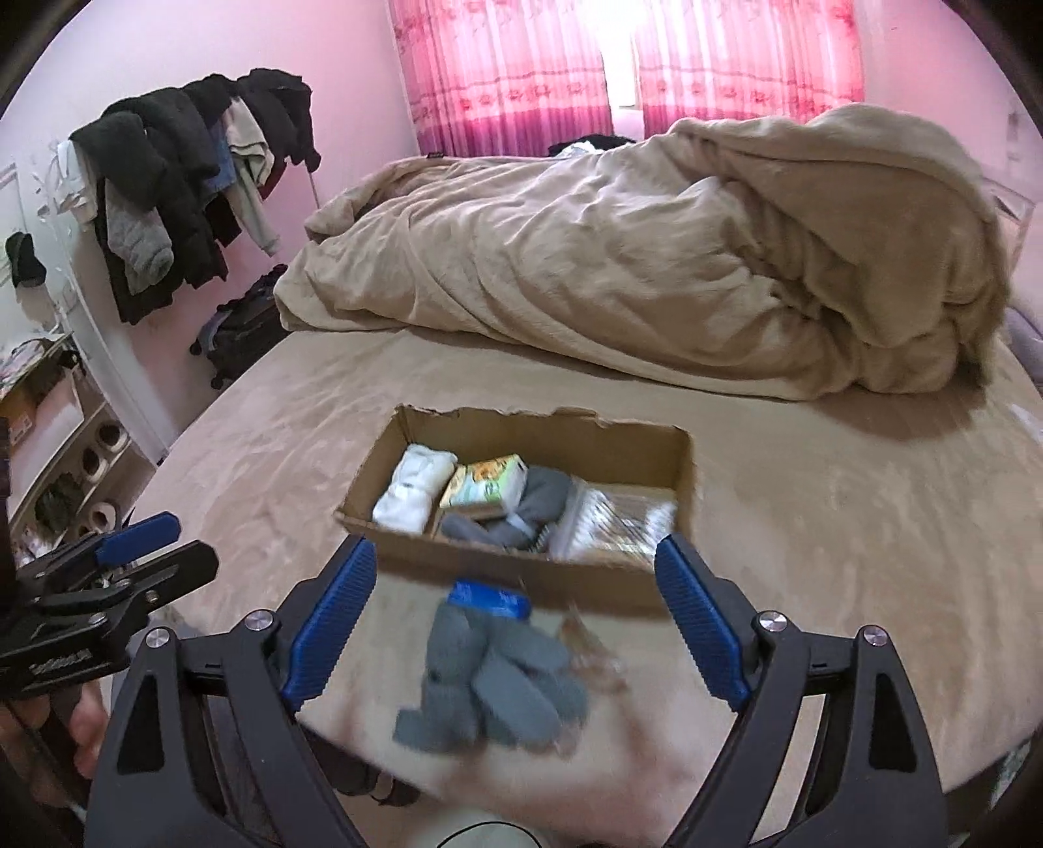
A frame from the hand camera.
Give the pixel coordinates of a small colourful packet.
column 485, row 490

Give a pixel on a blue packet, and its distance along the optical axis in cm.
column 489, row 599, 26cm

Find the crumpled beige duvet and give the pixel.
column 685, row 260

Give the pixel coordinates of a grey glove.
column 489, row 679

